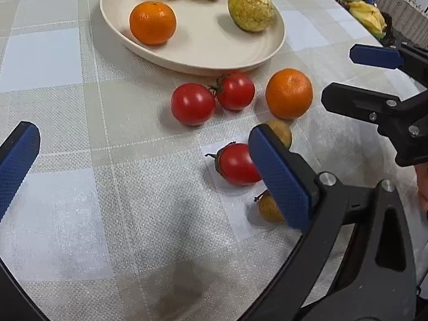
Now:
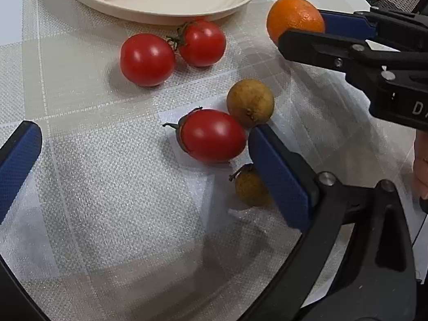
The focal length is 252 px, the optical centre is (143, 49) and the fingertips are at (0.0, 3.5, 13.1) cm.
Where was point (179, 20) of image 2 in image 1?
[218, 72]
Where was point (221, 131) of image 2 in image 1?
[249, 159]
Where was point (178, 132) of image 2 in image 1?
[217, 161]
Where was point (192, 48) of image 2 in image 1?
[228, 95]
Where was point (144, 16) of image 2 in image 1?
[189, 68]
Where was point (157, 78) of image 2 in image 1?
[200, 119]
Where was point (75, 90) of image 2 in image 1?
[132, 127]
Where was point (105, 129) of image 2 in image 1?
[158, 158]
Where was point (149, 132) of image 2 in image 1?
[192, 161]
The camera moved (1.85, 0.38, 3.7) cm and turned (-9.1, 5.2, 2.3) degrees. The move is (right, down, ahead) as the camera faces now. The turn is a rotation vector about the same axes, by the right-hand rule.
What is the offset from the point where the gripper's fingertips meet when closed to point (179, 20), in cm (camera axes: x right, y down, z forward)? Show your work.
In image 1: (218, 72)
Lens distortion: too large to triangulate
Depth: about 16.1 cm
Right of the camera = (x - centre x) * depth / focal length = (179 - 143) * 16.1 / 252 = 2.3 cm
Down from the camera = (y - centre y) * depth / focal length = (20 - 49) * 16.1 / 252 = -1.9 cm
Offset = (right, down, depth) - fingertips = (2.3, -1.9, 16.1) - (0.0, 3.5, 13.1) = (2.3, -5.4, 3.0) cm
If I closed now, would that point be between the fingertips? no
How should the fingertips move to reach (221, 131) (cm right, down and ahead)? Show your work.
In image 1: (249, 159)
Lens distortion: too large to triangulate
Depth: about 11.2 cm
Right of the camera: about 3.7 cm
Down from the camera: about 3.9 cm
Offset = (right, down, depth) - fingertips = (3.7, 3.9, 11.2) - (0.0, 3.5, 13.1) = (3.7, 0.4, -1.9) cm
If I closed now, would that point be between the fingertips? maybe
